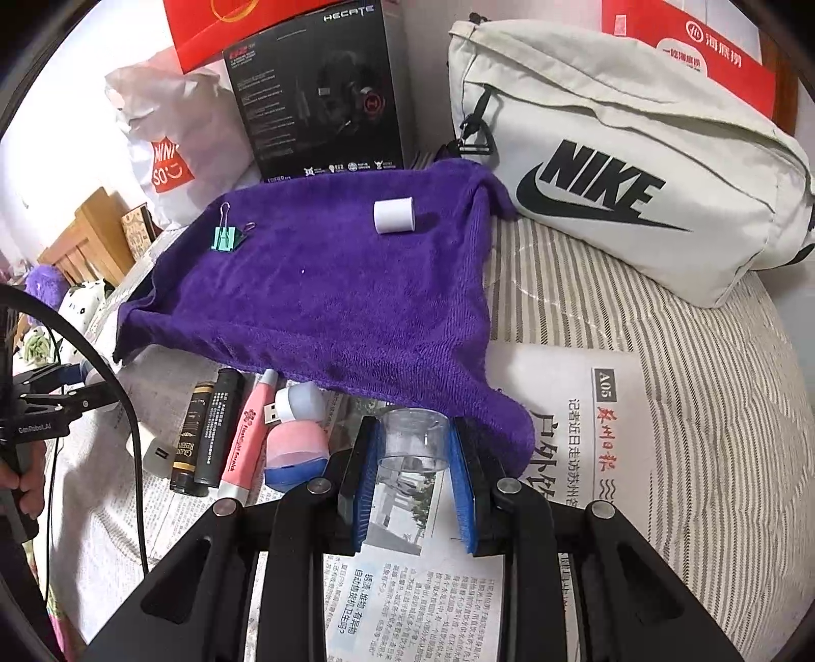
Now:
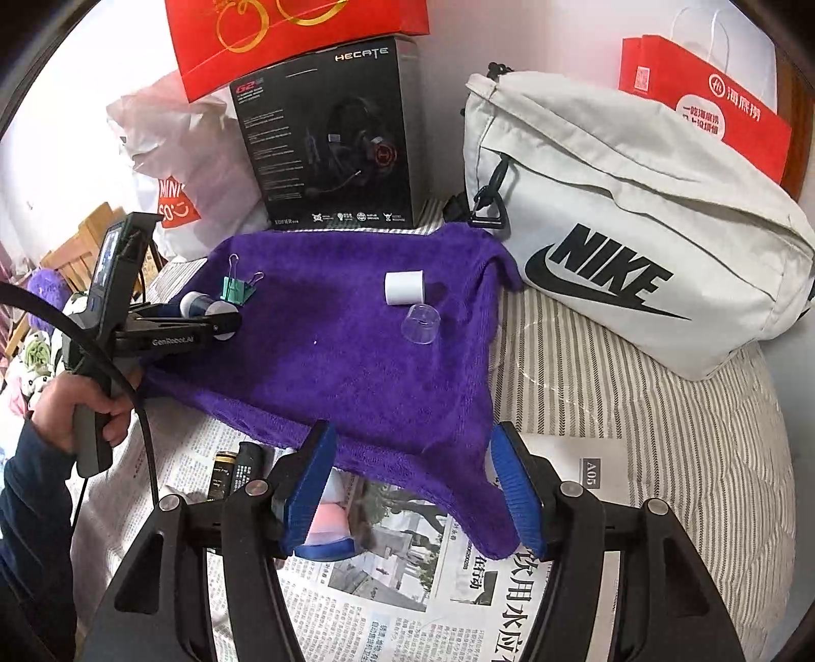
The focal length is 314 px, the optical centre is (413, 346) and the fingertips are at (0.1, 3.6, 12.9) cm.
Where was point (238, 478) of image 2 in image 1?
[214, 406]
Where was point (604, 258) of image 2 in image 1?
[594, 172]
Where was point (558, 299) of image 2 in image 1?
[552, 226]
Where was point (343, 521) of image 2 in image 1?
[321, 442]
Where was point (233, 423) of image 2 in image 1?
[212, 349]
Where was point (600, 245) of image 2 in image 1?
[588, 158]
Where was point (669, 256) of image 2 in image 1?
[660, 167]
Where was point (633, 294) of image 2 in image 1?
[628, 206]
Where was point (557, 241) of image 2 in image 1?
[545, 159]
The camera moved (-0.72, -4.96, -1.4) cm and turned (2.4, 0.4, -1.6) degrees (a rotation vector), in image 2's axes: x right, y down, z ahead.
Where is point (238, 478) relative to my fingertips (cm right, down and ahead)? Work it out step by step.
Match in image 1: (214, 406)
Lens distortion: too large to triangulate
Depth ≈ 17.8 cm
Right of the camera ≈ -12.1 cm
Down from the camera ≈ 9.1 cm
Offset = (right, down, depth) - fingertips = (-12.1, 9.1, 17.8) - (0.1, 3.6, 12.9) = (-12.2, 5.5, 4.9) cm
Would the fingertips close on that exact spot? no
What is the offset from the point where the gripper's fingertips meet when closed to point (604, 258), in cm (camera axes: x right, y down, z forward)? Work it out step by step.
Match in image 1: (594, 172)
Lens distortion: too large to triangulate
Depth ≈ 19.3 cm
Right of the camera ≈ 13.9 cm
Down from the camera ≈ -6.4 cm
Offset = (right, down, depth) - fingertips = (13.9, -6.4, 19.3) - (0.1, 3.6, 12.9) = (13.8, -10.0, 6.4) cm
Would the fingertips close on that exact spot? no
